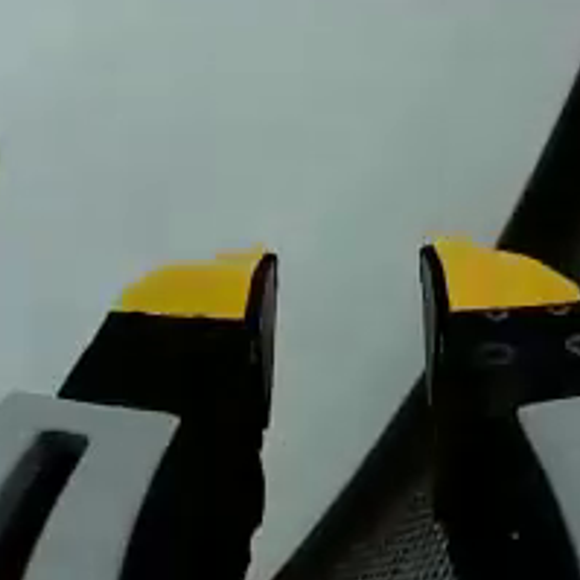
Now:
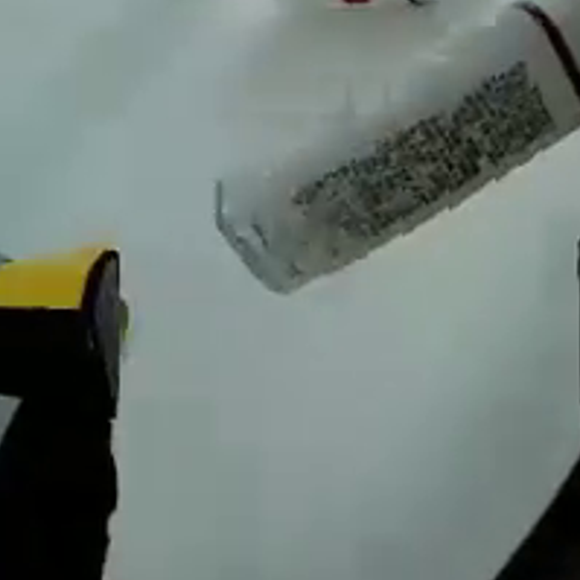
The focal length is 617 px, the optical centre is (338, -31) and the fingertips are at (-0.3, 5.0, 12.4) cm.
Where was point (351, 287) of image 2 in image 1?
[220, 94]
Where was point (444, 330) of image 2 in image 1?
[317, 144]
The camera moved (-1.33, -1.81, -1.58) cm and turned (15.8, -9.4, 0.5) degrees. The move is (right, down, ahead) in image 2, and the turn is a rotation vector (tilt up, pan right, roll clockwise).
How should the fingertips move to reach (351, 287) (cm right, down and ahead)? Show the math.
Match in image 1: (220, 94)
Lens distortion: too large to triangulate
Depth by eye ≈ 20.5 cm
Right of the camera ≈ 0.5 cm
Down from the camera ≈ 11.7 cm
Offset = (right, down, depth) - fingertips = (0.5, 11.7, 20.5) - (-0.3, 5.0, 12.4) = (0.8, 6.7, 8.1) cm
Between the fingers? no
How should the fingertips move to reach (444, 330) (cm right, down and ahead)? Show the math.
Match in image 1: (317, 144)
Lens distortion: too large to triangulate
Depth by eye ≈ 17.8 cm
Right of the camera ≈ 3.5 cm
Down from the camera ≈ 12.0 cm
Offset = (right, down, depth) - fingertips = (3.5, 12.0, 17.8) - (-0.3, 5.0, 12.4) = (3.8, 7.0, 5.4) cm
Between the fingers? no
